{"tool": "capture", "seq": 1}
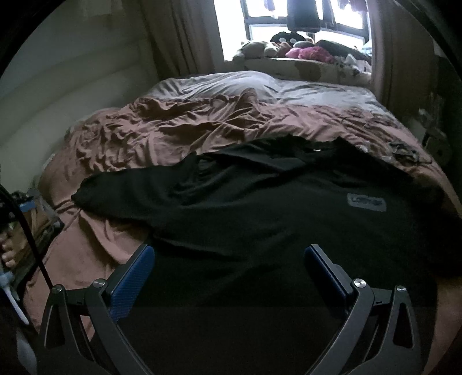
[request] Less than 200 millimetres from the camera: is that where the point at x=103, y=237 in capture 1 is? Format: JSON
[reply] {"estimate": false}
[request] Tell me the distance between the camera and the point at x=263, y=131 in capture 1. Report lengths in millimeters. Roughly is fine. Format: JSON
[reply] {"estimate_mm": 463}
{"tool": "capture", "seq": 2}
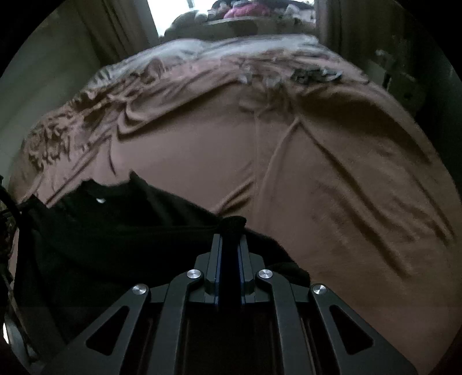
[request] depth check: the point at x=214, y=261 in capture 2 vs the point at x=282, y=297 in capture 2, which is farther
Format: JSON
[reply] {"estimate": "point at x=214, y=261 in capture 2"}
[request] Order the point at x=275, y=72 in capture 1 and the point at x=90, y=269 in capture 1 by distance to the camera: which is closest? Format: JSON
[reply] {"estimate": "point at x=90, y=269 in capture 1"}
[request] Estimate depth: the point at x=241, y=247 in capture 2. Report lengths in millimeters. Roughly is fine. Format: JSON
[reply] {"estimate_mm": 100}
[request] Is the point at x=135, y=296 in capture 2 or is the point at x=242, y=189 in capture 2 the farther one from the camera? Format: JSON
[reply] {"estimate": "point at x=242, y=189 in capture 2"}
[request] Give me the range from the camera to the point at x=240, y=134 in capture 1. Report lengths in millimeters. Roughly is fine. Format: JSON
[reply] {"estimate_mm": 477}
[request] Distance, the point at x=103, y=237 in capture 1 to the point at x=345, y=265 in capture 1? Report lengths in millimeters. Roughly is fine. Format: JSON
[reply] {"estimate_mm": 488}
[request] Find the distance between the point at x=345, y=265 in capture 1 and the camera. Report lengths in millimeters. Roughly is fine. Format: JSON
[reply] {"estimate_mm": 218}
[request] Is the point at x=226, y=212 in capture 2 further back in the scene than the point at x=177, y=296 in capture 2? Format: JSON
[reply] {"estimate": true}
